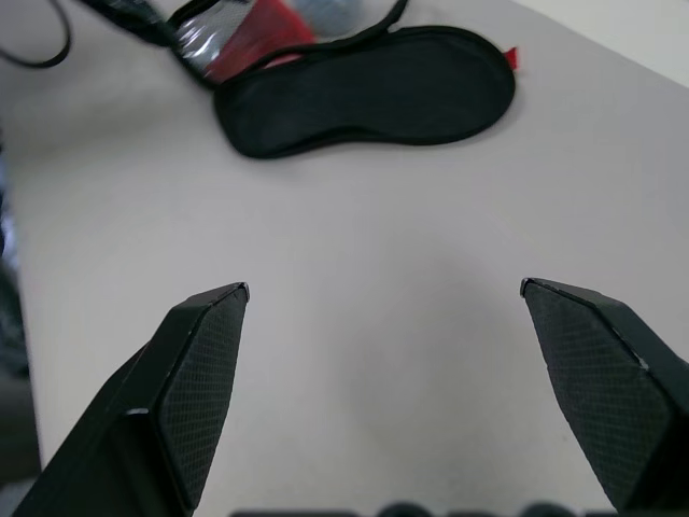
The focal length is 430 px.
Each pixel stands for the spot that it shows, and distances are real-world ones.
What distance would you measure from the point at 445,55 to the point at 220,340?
1.292ft

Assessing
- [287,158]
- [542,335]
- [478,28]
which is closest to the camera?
[542,335]

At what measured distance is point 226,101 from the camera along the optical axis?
0.357 meters

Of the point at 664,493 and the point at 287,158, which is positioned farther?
the point at 287,158

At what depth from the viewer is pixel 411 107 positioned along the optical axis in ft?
1.160

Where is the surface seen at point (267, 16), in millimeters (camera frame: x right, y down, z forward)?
(-70, -238, 414)

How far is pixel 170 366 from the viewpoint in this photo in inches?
2.51

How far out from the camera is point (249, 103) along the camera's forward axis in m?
0.355

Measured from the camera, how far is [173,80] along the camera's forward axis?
1.265ft

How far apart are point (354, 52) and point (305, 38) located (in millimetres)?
57

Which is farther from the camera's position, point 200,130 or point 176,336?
point 200,130

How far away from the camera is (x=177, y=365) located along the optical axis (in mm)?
64

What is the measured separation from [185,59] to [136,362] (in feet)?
1.347

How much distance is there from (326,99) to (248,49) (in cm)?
11.4

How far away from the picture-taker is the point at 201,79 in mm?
381

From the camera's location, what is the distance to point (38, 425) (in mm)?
210

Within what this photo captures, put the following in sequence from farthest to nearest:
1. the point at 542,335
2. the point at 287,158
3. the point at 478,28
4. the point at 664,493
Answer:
the point at 478,28 > the point at 287,158 > the point at 542,335 > the point at 664,493

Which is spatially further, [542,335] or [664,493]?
[542,335]

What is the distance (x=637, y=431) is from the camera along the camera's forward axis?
2.52 inches

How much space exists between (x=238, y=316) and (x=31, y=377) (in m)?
0.196

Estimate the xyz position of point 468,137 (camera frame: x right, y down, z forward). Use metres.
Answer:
(0.104, -0.097, 0.338)

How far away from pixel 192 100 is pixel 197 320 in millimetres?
344

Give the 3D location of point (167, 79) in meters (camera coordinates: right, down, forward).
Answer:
(-0.157, -0.164, 0.387)
